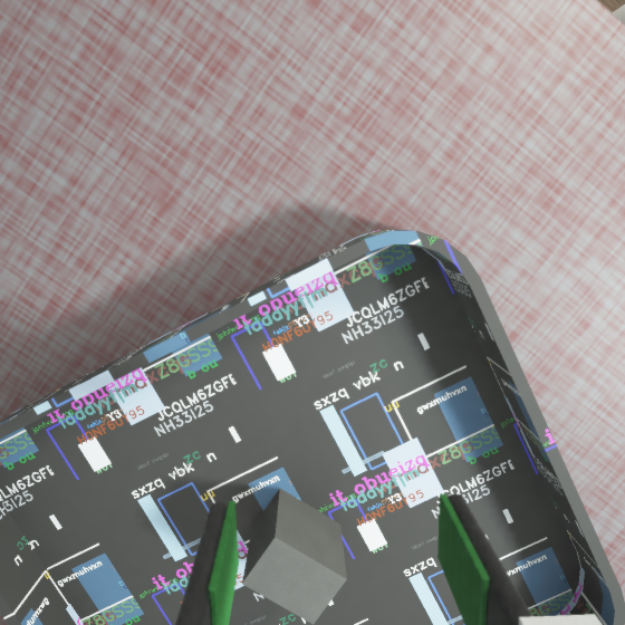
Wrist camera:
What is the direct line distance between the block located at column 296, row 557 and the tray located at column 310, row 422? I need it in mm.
65
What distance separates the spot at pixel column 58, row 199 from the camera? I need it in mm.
254
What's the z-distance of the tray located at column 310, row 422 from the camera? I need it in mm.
272
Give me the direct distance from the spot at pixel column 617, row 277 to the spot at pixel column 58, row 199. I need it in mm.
283
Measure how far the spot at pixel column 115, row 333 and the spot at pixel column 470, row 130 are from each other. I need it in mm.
204
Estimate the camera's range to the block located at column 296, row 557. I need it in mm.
237
